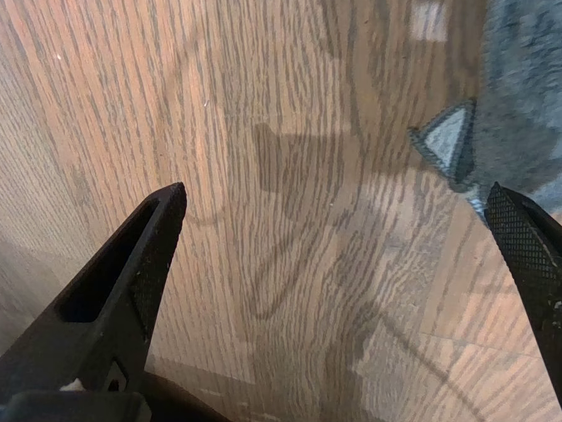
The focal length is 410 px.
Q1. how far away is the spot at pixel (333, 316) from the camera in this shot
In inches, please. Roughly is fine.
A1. 11 in

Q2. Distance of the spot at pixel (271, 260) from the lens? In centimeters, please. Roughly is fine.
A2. 27 cm

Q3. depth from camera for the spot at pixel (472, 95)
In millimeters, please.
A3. 172 mm

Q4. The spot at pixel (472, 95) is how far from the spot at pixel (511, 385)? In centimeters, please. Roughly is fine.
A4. 22 cm

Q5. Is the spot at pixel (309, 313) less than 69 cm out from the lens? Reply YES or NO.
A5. YES

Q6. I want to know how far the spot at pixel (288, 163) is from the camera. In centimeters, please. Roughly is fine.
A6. 22 cm

